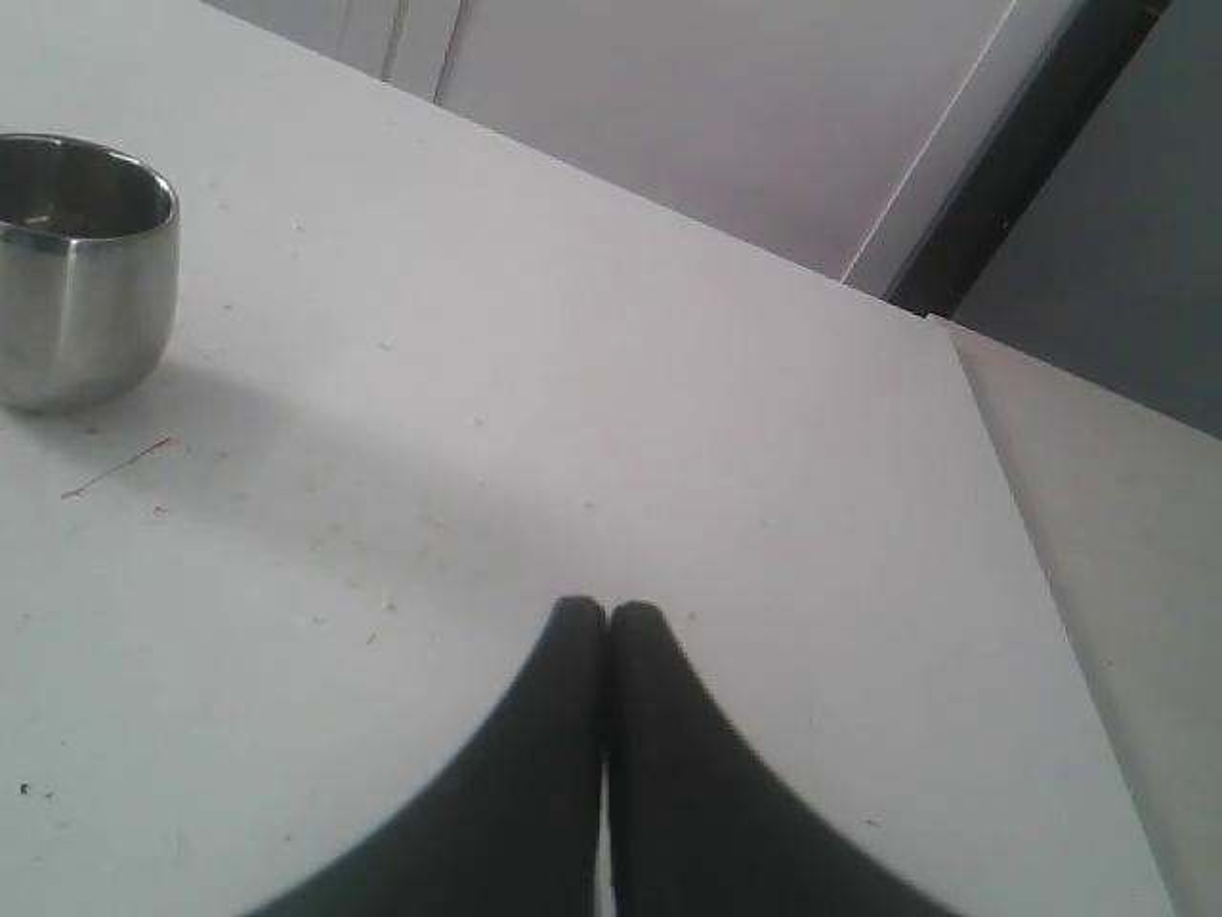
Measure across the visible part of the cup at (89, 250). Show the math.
Actual span ≈ 9.2 cm
Edge pixels: (89, 142), (89, 404)
Span in pixels = 404 - 142 = 262 px
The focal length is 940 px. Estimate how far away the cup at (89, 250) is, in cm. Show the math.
Distance from the camera = focal length · actual span / span in pixels = 940 · 9.2 / 262 = 33.0 cm
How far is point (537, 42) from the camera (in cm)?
88.3
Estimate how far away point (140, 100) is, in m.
0.567
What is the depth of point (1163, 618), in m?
0.520
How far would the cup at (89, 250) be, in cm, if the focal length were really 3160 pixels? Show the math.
Distance from the camera = focal length · actual span / span in pixels = 3160 · 9.2 / 262 = 111.0 cm
